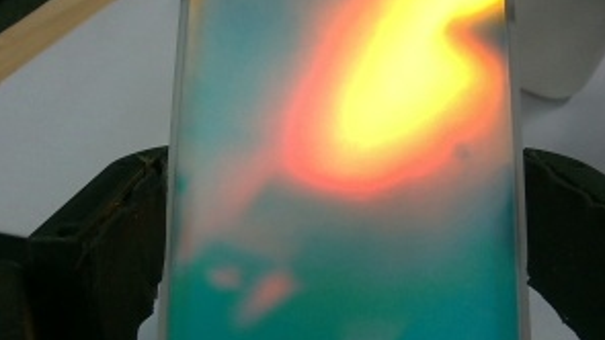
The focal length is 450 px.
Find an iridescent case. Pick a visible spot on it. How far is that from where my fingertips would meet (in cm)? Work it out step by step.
Where the fingertips would meet: pixel (339, 189), depth ≈ 11.4 cm
Iridescent case: pixel (341, 302), depth ≈ 7.8 cm
Ahead = object depth - fingertip depth = 7.8 - 11.4 = -3.6 cm
Right of the fingertips ≈ -0.3 cm
Down from the fingertips ≈ 1.7 cm
Total distance = √(ahead² + right² + down²) = √((-3.6)² + (-0.3)² + 1.7²) = 4.0 cm
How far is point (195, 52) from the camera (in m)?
0.082
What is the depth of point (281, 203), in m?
0.079
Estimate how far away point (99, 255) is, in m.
0.067
